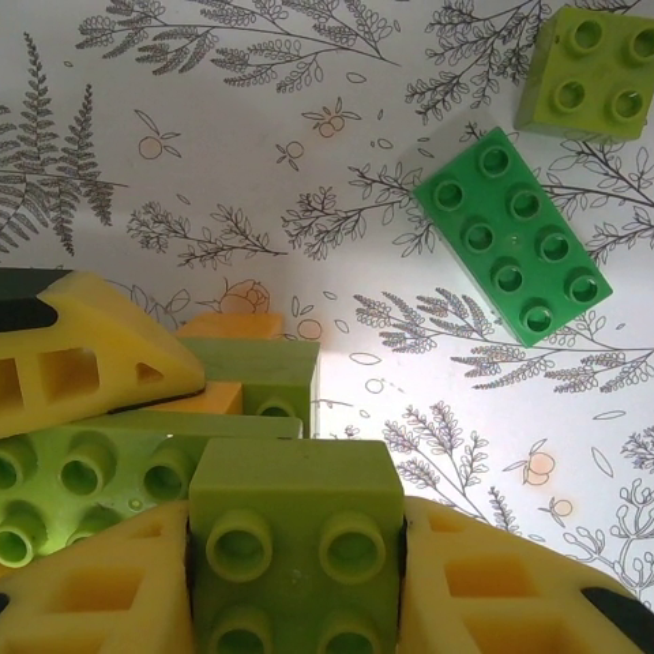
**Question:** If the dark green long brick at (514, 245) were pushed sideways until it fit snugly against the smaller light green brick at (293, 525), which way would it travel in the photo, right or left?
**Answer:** Left

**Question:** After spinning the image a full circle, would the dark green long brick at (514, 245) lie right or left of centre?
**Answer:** Right

